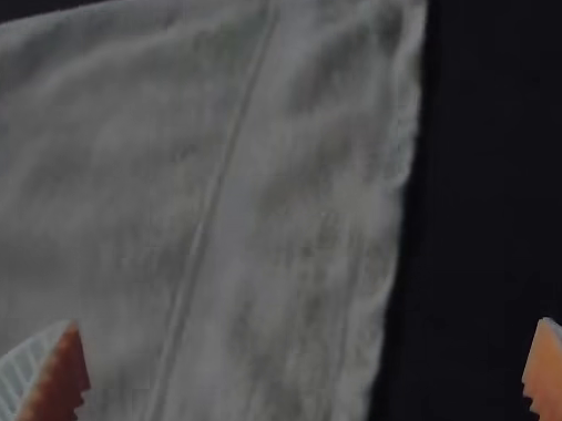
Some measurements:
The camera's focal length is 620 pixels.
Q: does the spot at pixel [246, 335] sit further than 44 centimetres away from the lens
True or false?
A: False
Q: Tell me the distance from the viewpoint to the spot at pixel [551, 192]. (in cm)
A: 22.8
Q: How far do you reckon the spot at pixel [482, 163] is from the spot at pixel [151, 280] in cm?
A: 15.1
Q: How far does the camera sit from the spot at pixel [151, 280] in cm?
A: 26.3
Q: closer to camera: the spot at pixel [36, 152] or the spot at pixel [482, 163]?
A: spot at pixel [482, 163]
